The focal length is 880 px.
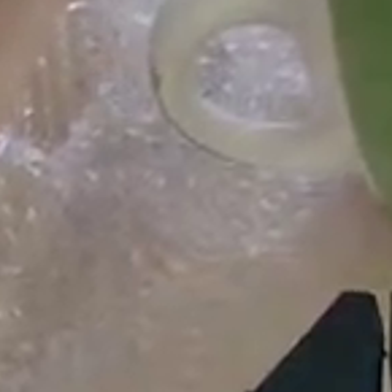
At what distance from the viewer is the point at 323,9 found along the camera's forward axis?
0.544 feet

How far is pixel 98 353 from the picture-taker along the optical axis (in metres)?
0.23

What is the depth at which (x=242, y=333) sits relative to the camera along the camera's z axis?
0.723 ft

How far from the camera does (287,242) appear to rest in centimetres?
23.3

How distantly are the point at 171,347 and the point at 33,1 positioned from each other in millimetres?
158

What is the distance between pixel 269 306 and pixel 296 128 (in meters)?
0.06

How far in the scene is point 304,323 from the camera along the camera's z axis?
21.8 centimetres

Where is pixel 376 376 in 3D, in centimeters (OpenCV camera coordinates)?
(1.7, 1.7, 8.1)

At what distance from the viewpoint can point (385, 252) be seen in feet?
0.73

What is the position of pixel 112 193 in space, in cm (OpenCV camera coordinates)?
(-2.4, -0.1, 25.9)

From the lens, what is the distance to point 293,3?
0.17 meters

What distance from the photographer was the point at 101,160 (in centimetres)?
26.8

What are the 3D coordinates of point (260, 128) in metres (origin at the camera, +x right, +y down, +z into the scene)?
(0.020, -0.020, 0.260)

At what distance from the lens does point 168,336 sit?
0.738ft
